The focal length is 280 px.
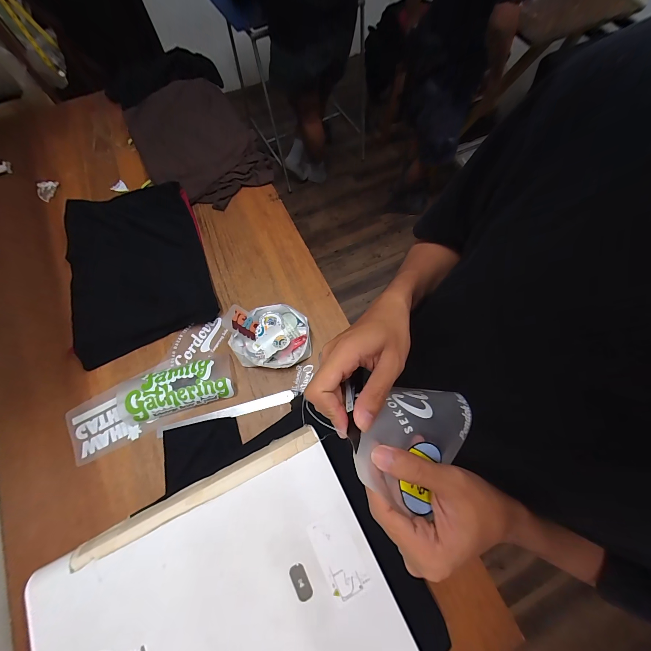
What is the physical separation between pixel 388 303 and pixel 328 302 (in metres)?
0.526

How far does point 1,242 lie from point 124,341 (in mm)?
541

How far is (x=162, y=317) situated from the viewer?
75.0 centimetres

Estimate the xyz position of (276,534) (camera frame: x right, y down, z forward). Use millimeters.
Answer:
(-81, 342, 460)

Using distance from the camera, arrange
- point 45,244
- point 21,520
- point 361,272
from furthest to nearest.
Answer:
1. point 361,272
2. point 45,244
3. point 21,520

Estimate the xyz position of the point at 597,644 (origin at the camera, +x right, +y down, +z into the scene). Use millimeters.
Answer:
(1151, 1351, 1186)

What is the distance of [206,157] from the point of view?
0.937 meters

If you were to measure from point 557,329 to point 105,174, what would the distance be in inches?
49.86

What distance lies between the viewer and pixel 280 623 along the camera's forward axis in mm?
425

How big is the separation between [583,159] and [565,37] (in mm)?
1924

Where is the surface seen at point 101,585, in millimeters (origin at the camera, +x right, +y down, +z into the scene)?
(-345, 401, 432)

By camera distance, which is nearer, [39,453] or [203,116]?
[39,453]

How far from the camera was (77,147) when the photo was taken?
3.273 ft

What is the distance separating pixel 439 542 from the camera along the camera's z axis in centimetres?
18.5

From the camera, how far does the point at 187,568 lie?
0.441 meters

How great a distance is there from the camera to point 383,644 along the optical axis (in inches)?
16.73

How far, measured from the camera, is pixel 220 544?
452 millimetres

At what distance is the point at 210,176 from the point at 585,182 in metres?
0.936

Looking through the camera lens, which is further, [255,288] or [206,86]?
[206,86]

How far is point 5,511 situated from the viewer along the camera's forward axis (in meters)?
0.626

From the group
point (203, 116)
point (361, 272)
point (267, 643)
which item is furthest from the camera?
point (361, 272)

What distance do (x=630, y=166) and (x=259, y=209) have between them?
830 millimetres

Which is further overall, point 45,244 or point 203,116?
point 203,116
